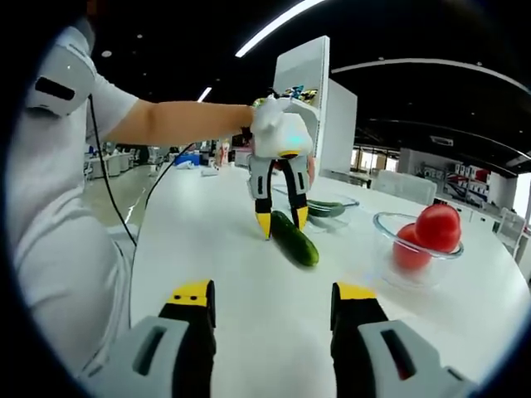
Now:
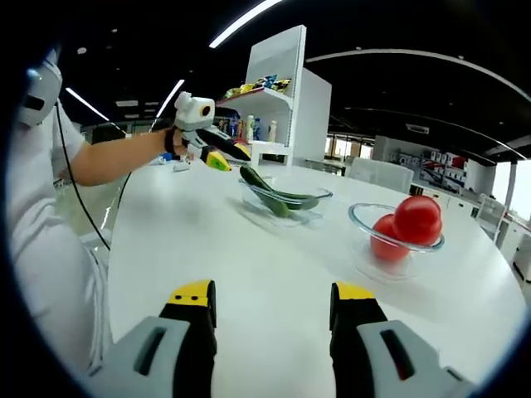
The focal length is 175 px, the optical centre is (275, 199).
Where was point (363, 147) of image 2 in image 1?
[389, 159]
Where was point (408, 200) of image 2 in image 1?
[430, 208]
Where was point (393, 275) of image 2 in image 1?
[414, 283]
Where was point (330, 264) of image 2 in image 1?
[353, 271]
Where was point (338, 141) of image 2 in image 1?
[364, 153]
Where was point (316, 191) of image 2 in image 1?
[343, 200]
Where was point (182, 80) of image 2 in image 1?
[210, 88]
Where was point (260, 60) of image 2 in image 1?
[286, 71]
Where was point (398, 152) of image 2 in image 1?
[423, 165]
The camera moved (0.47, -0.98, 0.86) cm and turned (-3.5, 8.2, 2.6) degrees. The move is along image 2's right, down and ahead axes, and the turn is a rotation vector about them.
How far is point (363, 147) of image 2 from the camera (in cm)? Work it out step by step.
Same point in image 1: (389, 159)
Lens distortion: too large to triangulate
Depth by eye ≈ 524.3 cm
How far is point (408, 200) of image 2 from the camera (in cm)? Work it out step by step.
Same point in image 1: (430, 208)
Lens distortion: too large to triangulate
Depth by eye ≈ 17.0 cm
